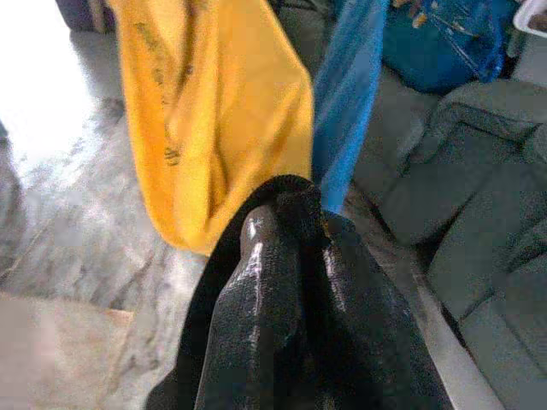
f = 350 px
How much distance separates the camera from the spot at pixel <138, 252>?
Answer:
Approx. 94.7 centimeters
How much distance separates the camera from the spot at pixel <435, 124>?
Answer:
Approx. 88.7 centimeters
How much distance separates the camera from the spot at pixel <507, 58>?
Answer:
Approx. 92.8 centimeters
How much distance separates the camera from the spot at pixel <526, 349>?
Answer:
Approx. 74.7 centimeters
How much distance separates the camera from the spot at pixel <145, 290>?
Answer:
Approx. 88.2 centimeters
